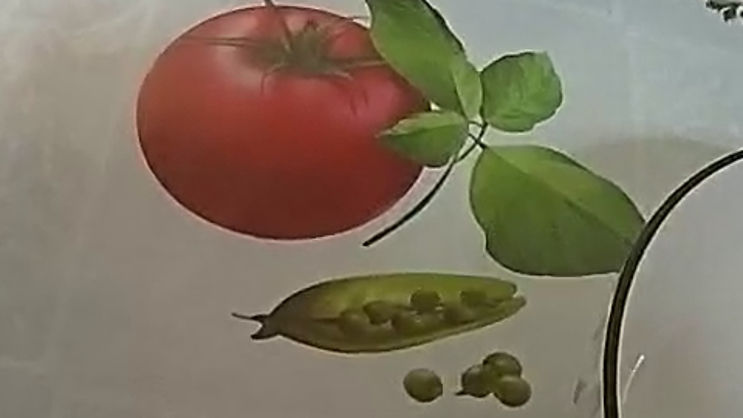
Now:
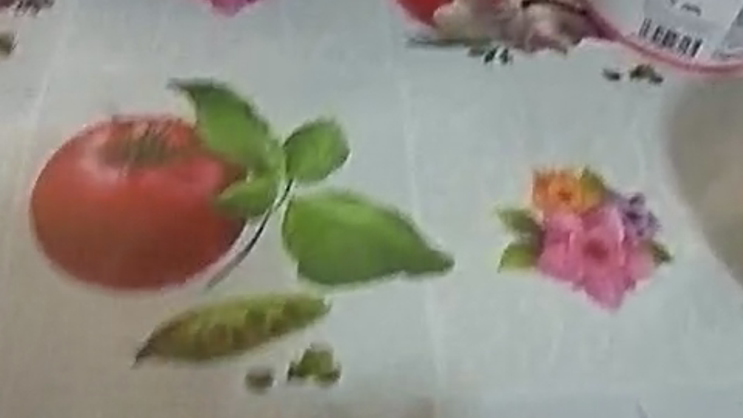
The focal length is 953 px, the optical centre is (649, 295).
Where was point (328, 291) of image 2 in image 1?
[523, 281]
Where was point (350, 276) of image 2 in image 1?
[553, 264]
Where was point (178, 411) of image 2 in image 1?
[307, 414]
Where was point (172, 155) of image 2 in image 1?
[336, 64]
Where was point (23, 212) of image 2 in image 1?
[129, 108]
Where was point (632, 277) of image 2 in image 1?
out of view
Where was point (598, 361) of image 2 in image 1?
out of view
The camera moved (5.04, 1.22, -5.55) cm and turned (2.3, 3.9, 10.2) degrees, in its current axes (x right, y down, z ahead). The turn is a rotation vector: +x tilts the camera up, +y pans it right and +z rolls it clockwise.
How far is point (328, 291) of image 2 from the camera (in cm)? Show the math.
Match in image 1: (523, 281)
Lens distortion: too large to triangulate
Estimated depth ≈ 26.1 cm
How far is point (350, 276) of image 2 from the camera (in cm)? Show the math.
Match in image 1: (553, 264)
Lens distortion: too large to triangulate
Estimated depth ≈ 26.7 cm
